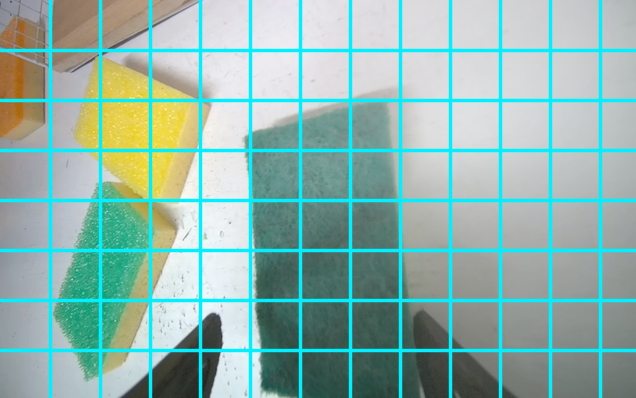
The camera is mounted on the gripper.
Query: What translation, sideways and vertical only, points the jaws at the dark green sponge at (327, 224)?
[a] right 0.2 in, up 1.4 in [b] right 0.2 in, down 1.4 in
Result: [a] right 0.2 in, up 1.4 in
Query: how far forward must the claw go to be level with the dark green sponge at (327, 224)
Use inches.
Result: 0.7 in
